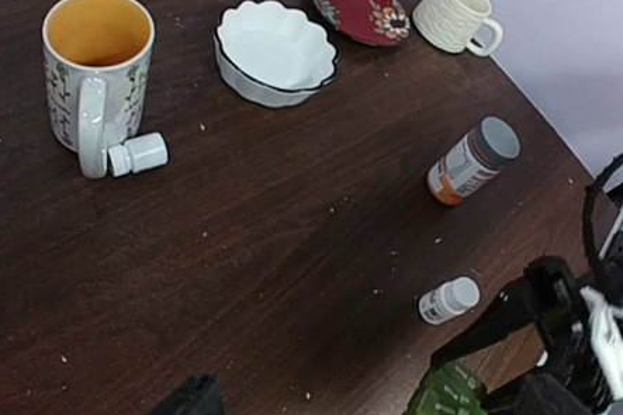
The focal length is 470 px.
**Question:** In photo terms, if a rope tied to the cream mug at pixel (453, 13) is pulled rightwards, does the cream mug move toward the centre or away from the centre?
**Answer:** Away from the centre.

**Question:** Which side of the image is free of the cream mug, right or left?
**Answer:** Left.

